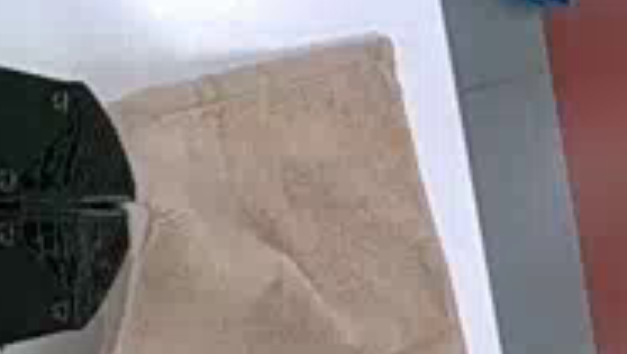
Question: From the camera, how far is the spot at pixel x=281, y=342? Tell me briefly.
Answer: Looks like 38.2 centimeters.

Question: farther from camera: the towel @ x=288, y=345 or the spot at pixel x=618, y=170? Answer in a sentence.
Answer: The farther one is the spot at pixel x=618, y=170.

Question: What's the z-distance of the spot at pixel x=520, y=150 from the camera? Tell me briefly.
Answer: 202.0 centimeters, roughly.

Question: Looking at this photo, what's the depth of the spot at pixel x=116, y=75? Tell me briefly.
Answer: Looks like 34.9 centimeters.

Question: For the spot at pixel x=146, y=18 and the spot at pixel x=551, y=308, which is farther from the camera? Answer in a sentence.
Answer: That would be the spot at pixel x=551, y=308.

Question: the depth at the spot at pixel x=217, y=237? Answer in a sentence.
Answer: It's roughly 36.4 centimeters from the lens.

